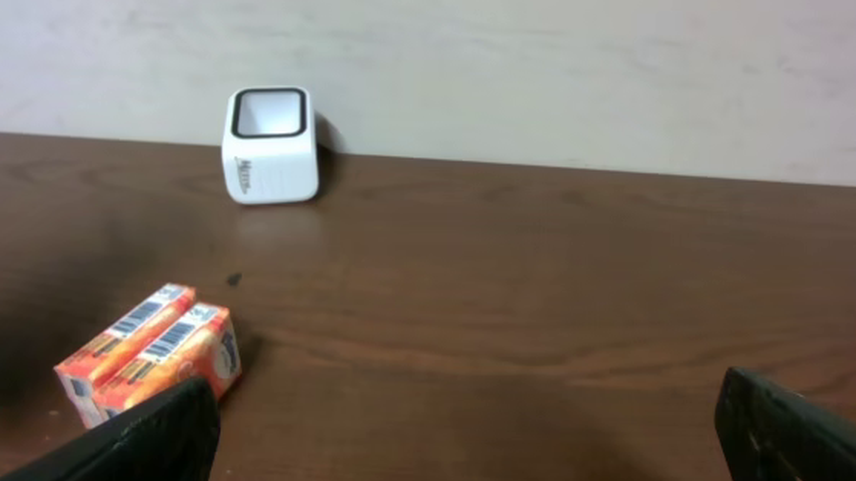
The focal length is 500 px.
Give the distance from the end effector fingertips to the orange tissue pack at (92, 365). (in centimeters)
23.7

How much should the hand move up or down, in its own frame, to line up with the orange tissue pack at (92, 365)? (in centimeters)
down: 8.9

